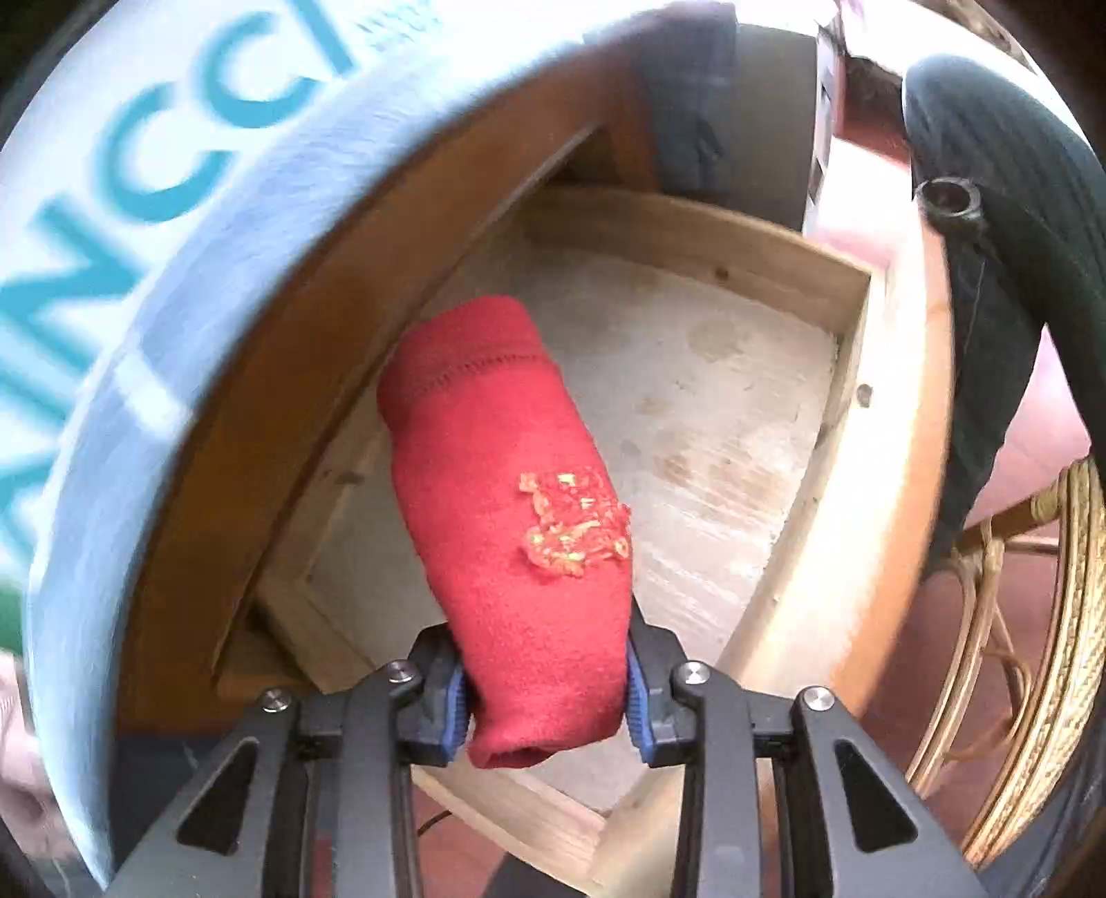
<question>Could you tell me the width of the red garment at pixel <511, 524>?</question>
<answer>roughly 4.6 centimetres</answer>
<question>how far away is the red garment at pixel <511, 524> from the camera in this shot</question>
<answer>roughly 8.5 centimetres</answer>
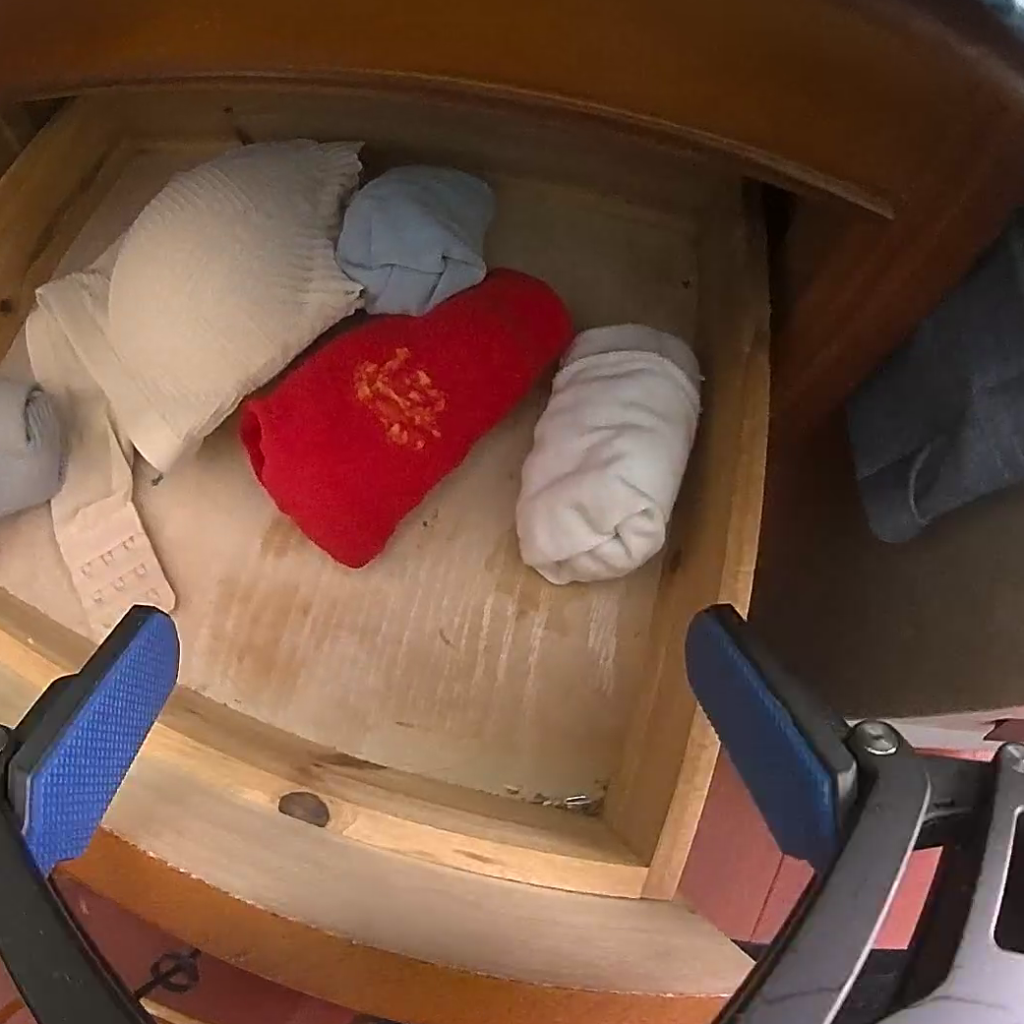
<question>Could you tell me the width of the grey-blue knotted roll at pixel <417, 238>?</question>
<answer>roughly 5.4 centimetres</answer>
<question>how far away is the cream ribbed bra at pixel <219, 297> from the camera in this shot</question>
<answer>roughly 20.5 centimetres</answer>
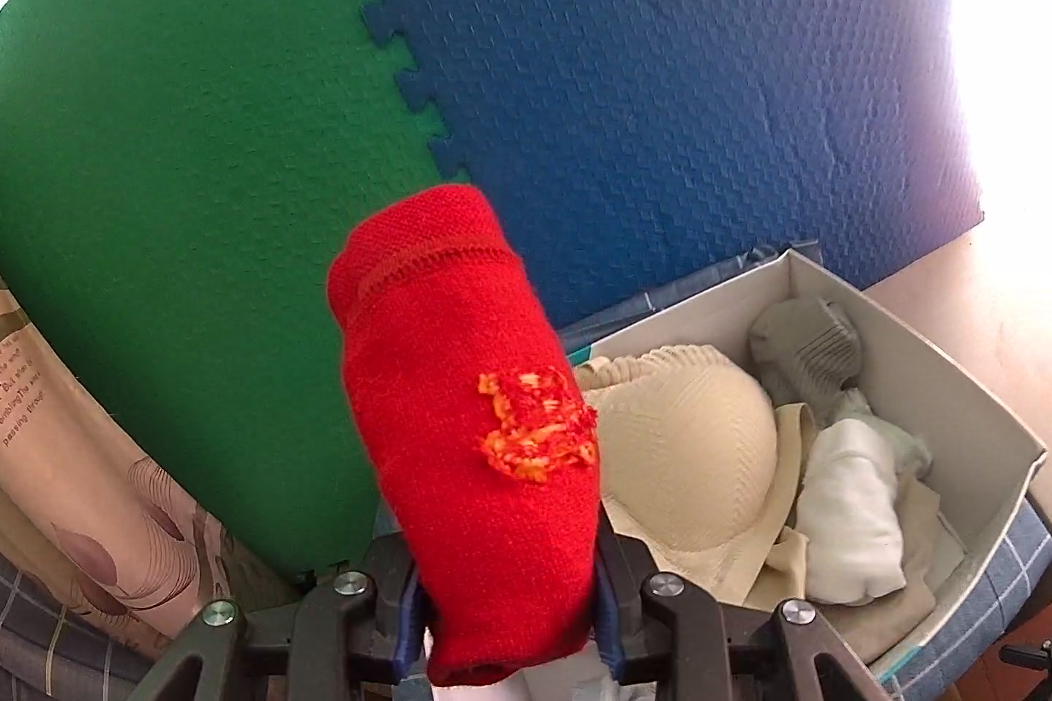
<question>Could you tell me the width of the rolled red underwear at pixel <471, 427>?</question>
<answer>roughly 4.5 centimetres</answer>
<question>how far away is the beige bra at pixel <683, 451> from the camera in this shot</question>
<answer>roughly 20.7 centimetres</answer>
